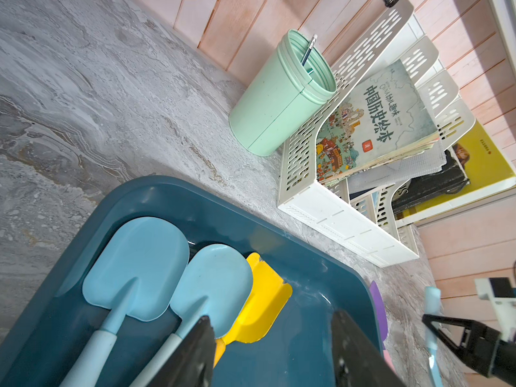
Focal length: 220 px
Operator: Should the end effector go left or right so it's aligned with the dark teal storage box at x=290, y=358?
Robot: right
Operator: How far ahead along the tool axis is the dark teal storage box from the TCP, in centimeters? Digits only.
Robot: 9.5
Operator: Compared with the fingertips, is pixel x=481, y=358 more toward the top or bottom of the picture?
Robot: bottom
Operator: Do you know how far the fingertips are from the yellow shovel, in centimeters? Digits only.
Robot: 19.2
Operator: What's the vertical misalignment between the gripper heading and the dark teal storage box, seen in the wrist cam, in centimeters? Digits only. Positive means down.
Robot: 20.2
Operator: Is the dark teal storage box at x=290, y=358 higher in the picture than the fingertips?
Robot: no
